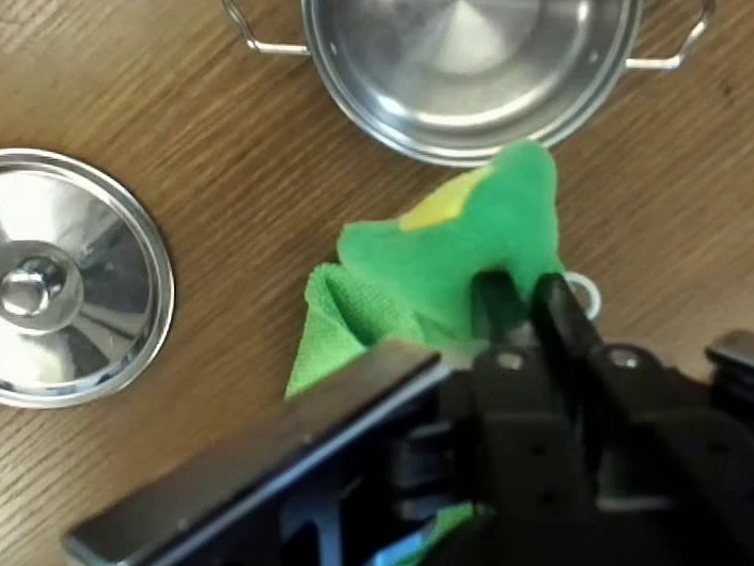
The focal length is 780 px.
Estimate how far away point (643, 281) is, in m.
0.294
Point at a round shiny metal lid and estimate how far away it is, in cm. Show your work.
Location: (35, 283)
Edge pixels: (34, 150), (34, 407)
Apparent size = 407 − 150 = 257 px
Actual size ≈ 9.7 cm
Distance from the camera = focal length × actual size / apparent size = 780 × 9.7 / 257 = 29.4 cm
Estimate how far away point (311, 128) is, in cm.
27.4
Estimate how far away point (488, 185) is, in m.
0.174
